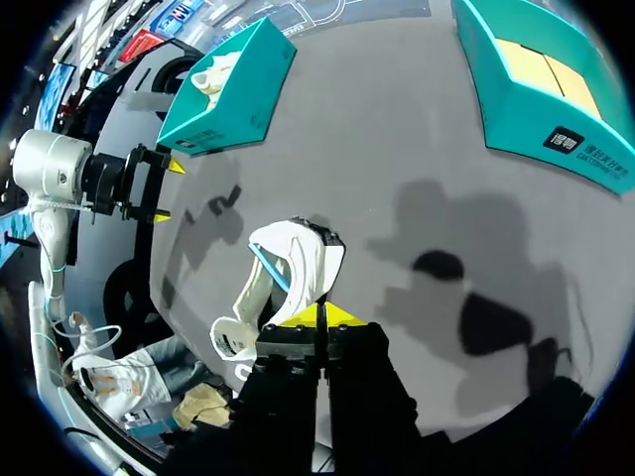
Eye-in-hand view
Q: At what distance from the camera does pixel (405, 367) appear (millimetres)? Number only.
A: 238
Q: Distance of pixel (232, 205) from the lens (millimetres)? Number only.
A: 428
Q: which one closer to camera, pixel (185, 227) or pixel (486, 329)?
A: pixel (486, 329)
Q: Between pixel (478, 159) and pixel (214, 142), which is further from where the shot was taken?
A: pixel (214, 142)
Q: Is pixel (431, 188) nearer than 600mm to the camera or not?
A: yep
